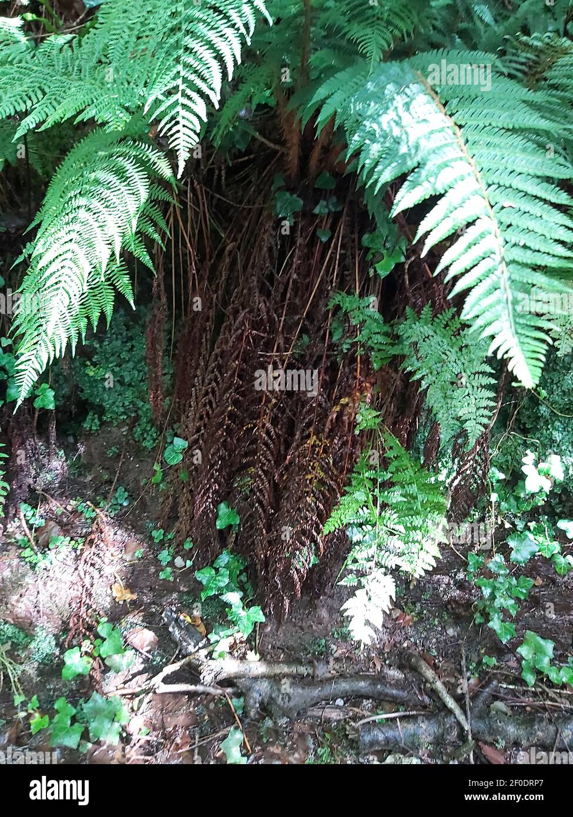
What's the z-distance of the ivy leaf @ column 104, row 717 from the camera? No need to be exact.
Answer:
Its depth is about 33 in.
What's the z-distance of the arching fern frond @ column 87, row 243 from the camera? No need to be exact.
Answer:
Its depth is about 29 in.
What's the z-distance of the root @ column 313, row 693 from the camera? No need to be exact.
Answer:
Its depth is about 36 in.
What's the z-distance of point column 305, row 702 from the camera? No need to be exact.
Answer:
Its depth is about 36 in.
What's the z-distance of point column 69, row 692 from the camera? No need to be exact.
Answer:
Its depth is about 35 in.
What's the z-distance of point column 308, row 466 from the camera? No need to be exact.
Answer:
Its depth is about 34 in.
